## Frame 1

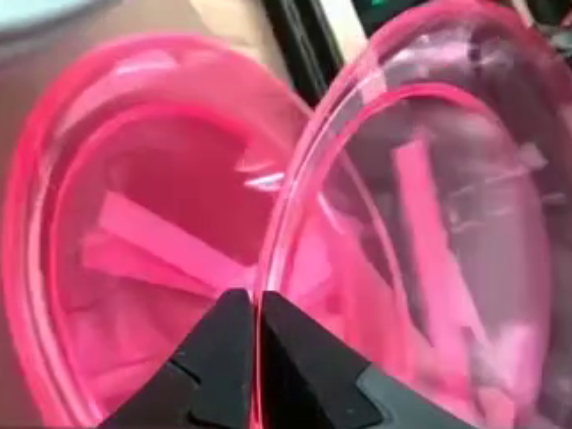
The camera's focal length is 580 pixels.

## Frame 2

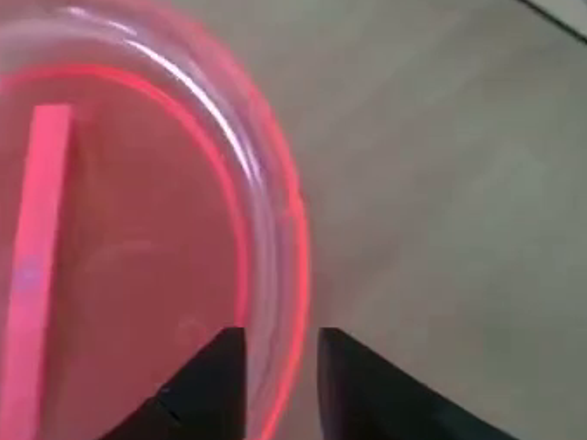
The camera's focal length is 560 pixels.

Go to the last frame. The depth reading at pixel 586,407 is 0.246 m.
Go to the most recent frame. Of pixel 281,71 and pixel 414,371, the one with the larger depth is pixel 281,71.
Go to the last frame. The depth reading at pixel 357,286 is 0.275 m.
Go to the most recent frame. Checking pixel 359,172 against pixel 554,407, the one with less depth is pixel 554,407.
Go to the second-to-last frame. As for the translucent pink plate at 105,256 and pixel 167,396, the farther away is the translucent pink plate at 105,256.
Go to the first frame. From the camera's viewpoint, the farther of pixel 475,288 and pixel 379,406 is pixel 475,288.
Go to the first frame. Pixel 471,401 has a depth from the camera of 0.170 m.
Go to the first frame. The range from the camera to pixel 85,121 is 0.155 m.
